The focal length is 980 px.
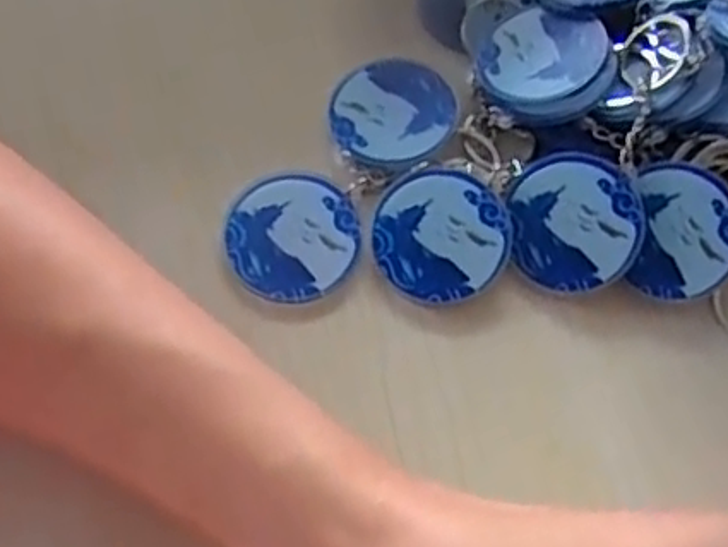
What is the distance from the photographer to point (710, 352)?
11.06 inches

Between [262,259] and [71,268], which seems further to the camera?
[262,259]

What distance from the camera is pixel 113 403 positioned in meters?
0.21

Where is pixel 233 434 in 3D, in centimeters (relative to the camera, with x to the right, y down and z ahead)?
(-2.7, 3.4, 20.9)

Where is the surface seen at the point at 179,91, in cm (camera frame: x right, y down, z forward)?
(-10.2, -10.1, 54.0)

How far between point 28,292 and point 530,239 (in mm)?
140

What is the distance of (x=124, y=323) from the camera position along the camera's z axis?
0.721 feet

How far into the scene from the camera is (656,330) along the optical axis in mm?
281

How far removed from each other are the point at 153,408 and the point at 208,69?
344mm

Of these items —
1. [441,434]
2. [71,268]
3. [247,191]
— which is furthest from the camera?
[247,191]

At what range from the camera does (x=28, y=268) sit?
0.22m

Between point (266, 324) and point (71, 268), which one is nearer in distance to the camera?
point (71, 268)

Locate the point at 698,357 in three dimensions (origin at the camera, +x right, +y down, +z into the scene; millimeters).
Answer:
(96, 24, 280)

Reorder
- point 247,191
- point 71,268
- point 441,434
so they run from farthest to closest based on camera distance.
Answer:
point 247,191, point 441,434, point 71,268

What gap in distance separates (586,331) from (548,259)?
0.077 feet

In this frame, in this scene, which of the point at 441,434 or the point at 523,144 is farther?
the point at 523,144

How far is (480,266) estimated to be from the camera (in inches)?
11.11

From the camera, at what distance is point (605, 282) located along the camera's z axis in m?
0.28

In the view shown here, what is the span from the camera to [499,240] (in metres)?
0.28

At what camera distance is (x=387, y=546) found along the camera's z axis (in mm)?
198

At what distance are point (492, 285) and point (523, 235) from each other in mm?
18

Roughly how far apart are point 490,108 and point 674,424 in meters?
0.11

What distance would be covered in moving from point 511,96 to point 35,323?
0.15 meters
